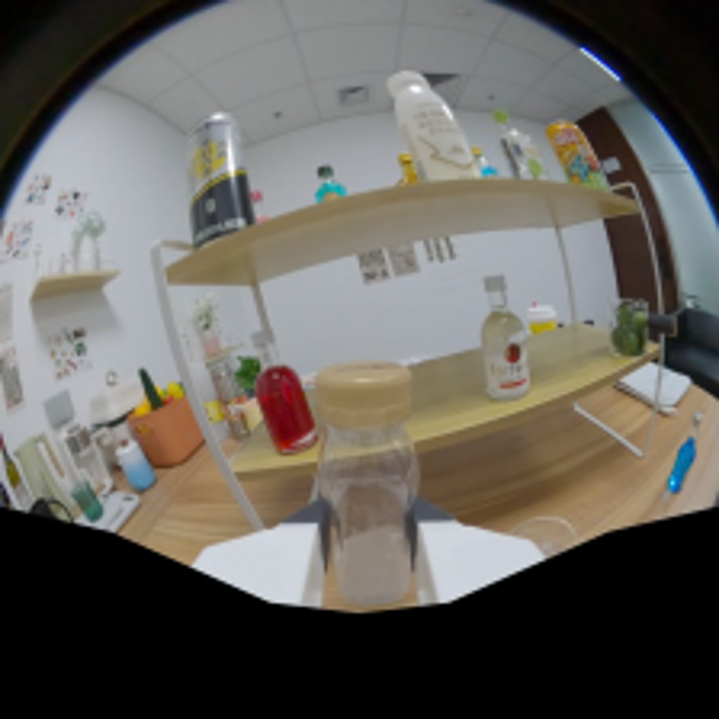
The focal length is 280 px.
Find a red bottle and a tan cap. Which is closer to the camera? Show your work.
Red bottle: pixel (277, 386), depth ~ 20.3 cm
Tan cap: pixel (351, 396), depth ~ 8.3 cm
Depths: 8.3 < 20.3
Closer to the camera: tan cap
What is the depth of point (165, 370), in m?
1.03
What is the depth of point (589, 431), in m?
0.32
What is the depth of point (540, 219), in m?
0.26
